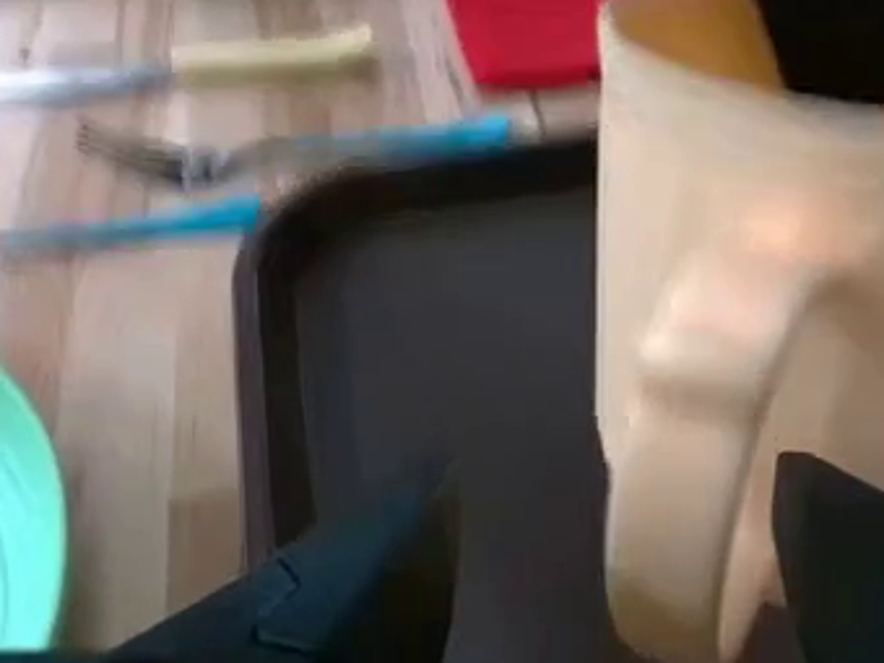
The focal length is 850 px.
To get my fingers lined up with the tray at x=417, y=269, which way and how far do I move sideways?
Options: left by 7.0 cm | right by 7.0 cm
left by 7.0 cm
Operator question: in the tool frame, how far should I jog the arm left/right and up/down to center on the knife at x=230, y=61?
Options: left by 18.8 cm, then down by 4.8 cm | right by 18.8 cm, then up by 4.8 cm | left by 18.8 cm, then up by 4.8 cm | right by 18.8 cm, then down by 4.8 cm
left by 18.8 cm, then up by 4.8 cm
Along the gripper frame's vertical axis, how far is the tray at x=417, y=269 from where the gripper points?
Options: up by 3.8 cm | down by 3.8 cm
down by 3.8 cm
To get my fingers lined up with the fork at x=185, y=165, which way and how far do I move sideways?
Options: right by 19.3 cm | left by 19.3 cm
left by 19.3 cm
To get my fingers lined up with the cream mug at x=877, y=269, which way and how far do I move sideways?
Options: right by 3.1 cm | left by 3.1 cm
right by 3.1 cm
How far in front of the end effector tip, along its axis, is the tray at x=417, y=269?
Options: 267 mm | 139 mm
267 mm
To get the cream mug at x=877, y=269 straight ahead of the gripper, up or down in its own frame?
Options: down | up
up
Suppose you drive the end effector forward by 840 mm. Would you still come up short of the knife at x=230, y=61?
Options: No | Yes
No
